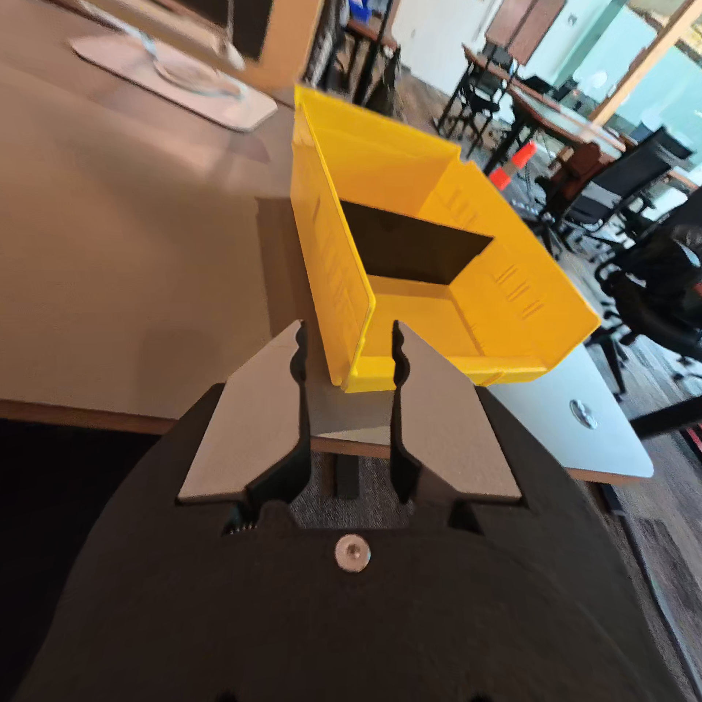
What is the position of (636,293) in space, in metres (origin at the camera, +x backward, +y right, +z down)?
(-1.457, 1.414, -0.283)

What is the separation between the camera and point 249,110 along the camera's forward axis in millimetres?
446

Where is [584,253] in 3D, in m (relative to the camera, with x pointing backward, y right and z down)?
(-3.179, 2.520, -1.056)

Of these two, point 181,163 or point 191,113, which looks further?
point 191,113

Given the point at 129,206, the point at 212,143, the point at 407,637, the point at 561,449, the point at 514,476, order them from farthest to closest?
the point at 212,143
the point at 561,449
the point at 129,206
the point at 514,476
the point at 407,637

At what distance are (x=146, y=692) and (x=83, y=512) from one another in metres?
0.27

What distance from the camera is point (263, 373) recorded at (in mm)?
98

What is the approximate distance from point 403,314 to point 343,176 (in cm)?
18.9

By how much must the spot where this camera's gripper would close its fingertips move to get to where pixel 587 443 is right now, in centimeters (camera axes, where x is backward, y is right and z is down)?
(-15.1, 24.4, 11.0)

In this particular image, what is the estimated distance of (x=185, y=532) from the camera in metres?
0.06

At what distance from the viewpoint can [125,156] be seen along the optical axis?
0.30 meters

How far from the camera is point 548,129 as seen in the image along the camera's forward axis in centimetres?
220.2

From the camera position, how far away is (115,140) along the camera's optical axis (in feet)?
1.00

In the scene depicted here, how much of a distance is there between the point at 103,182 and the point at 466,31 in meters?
7.32

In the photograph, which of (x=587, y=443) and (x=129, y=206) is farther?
(x=587, y=443)

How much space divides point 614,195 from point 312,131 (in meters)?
2.91

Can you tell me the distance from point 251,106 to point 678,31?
6.43m

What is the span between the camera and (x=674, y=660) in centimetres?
99.0

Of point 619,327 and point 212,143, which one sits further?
point 619,327

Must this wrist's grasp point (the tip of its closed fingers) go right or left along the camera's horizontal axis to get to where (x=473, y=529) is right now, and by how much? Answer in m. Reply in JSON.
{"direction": "right", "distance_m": 0.025}

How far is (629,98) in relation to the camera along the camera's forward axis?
4.39m

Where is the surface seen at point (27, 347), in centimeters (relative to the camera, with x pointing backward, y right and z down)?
(-17.5, -19.2, -0.2)

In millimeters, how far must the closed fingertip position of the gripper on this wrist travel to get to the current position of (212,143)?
369

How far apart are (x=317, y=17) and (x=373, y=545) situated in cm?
48.2

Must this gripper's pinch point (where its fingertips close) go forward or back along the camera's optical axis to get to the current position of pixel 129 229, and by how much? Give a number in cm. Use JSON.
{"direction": "forward", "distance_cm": 9.6}

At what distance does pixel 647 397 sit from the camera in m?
1.89

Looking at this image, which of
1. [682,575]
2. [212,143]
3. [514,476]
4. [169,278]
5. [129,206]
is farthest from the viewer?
[682,575]
